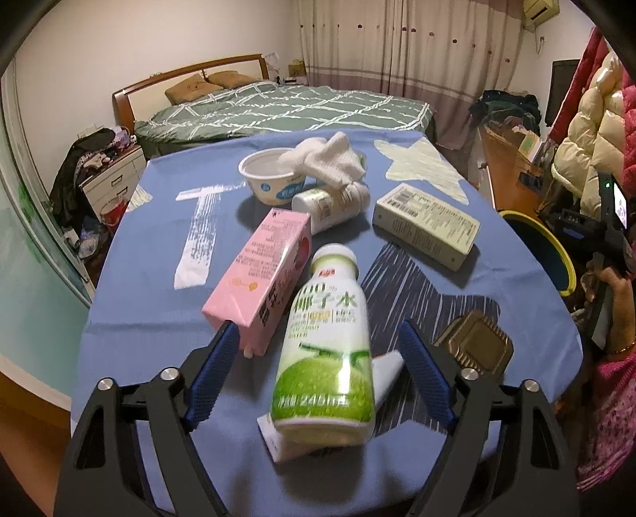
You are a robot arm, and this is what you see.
Between the white box at (427, 227) and the brown plastic tray at (475, 346), the one more in the foreground is the brown plastic tray.
Measured from the camera, the crumpled white cloth at (322, 159) sits behind the blue tablecloth at (138, 318) by 68 mm.
Of the surface at (171, 402) and the pink carton at (258, 278), the one sitting further away is the pink carton at (258, 278).
